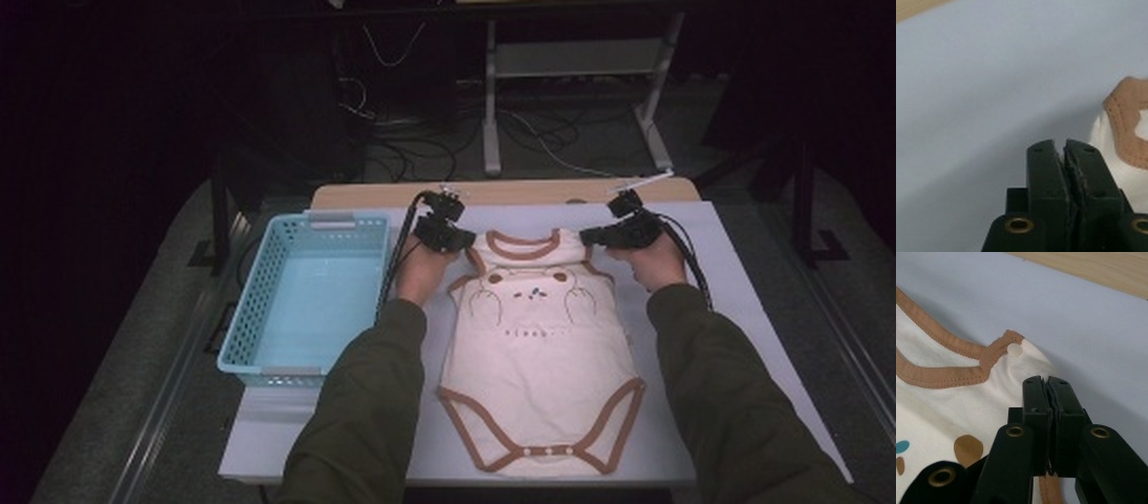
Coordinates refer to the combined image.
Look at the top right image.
Question: Can you tell how far point (x=1018, y=73) is from the camera?
Answer: I'd estimate 0.195 m.

Question: What is the distance between point (x=1018, y=73) and point (x=1099, y=47), measured point to point?
Answer: About 0.051 m apart.

Question: What's the camera depth reading for point (x=967, y=50)?
Answer: Approximately 0.200 m.

Question: How far into the scene is point (x=980, y=220), counting from the camera?
Answer: Somewhere near 0.155 m.

